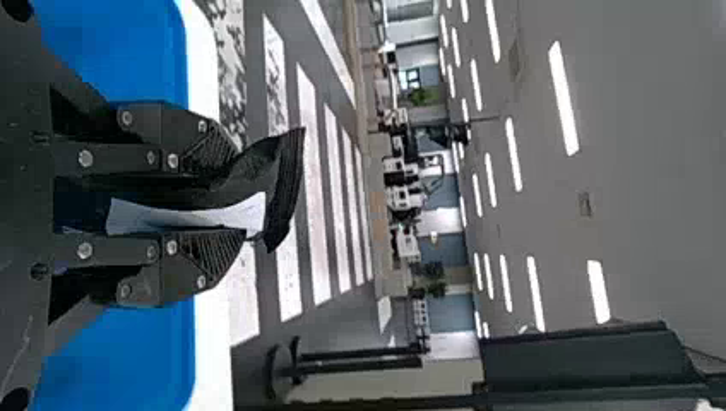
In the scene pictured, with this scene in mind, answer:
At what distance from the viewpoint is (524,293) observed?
6.614m

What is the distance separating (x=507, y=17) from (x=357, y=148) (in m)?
3.046

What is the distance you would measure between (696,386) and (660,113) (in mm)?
1993

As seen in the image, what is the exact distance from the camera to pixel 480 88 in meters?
8.071

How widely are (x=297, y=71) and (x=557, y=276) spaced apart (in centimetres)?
410.8

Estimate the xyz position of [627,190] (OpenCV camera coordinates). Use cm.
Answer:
(216.9, -10.3, 302.2)

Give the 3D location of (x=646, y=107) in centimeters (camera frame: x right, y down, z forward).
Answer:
(204.1, -69.8, 265.1)

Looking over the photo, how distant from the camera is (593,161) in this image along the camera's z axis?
3.537m

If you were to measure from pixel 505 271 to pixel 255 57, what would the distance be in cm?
693.7

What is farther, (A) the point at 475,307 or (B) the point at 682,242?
(A) the point at 475,307

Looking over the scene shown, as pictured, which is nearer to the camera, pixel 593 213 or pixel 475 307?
pixel 593 213

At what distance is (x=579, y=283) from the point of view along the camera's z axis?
4.189 meters

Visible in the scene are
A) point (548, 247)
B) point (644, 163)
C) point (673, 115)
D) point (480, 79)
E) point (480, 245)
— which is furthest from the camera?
point (480, 245)

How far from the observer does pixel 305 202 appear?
3.231 metres

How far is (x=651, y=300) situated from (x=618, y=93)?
166.7cm

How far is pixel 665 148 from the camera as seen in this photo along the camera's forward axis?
2.505 meters

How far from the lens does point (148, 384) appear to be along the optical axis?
0.834 ft

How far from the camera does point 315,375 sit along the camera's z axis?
2.482m

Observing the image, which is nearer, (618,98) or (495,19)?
(618,98)

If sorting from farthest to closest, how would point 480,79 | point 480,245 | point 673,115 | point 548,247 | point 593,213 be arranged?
1. point 480,245
2. point 480,79
3. point 548,247
4. point 593,213
5. point 673,115

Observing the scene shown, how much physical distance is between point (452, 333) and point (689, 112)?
9029mm

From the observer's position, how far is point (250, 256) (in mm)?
2117

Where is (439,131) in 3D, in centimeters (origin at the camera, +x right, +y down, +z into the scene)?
(145.4, -140.0, 715.1)
